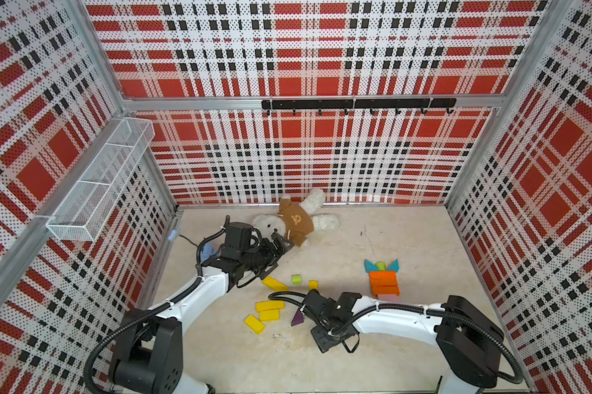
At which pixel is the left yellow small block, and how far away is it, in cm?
(255, 324), 90.6 cm
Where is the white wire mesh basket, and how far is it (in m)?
(82, 217), 0.693 m
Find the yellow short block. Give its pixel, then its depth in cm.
(266, 315), 91.5 cm
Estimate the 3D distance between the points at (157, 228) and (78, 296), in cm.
45.4
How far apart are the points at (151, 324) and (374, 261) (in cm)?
77.1
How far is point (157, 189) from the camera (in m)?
1.15
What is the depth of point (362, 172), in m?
1.18
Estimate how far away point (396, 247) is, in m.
1.09
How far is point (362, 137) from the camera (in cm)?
104.5
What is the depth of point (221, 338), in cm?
89.0
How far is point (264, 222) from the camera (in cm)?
106.4
